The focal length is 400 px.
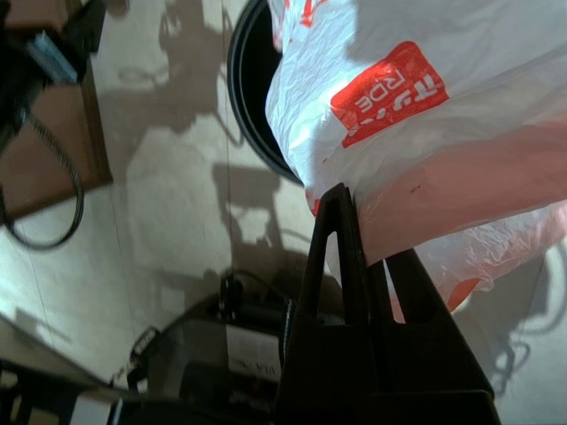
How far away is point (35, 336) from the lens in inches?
49.54

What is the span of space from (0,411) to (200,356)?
261 mm

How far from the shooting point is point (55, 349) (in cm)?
123.9

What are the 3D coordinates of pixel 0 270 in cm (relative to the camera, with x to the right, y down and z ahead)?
(-80.0, 16.5, 122.9)

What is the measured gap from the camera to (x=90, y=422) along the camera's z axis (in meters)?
0.535

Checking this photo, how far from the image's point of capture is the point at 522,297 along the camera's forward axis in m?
0.688

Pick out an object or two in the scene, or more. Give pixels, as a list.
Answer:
- new bag (484, 114)

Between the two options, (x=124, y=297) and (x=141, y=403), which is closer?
(x=141, y=403)

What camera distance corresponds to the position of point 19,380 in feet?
1.968

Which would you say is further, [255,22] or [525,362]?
[525,362]

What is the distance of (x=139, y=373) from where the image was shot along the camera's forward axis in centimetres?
65.6

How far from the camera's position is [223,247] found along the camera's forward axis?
89.8cm

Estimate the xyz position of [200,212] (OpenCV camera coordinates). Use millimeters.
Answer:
(-176, 0, 897)

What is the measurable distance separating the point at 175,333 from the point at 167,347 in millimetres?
41

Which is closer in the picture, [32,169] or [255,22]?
[255,22]

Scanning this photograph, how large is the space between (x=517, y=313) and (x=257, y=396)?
19.07 inches

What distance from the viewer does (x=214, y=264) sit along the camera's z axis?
91.8cm

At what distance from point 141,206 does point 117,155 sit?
0.123 m
